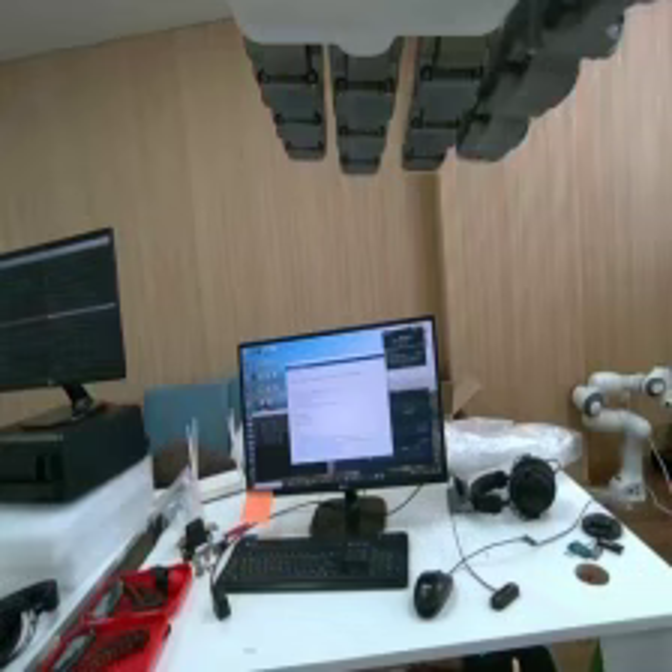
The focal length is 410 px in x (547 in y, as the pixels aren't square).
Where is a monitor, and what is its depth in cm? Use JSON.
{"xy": [352, 409], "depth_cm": 109.7}
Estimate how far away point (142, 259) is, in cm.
286.2
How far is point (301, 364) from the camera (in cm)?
112.6
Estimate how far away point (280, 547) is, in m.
1.031
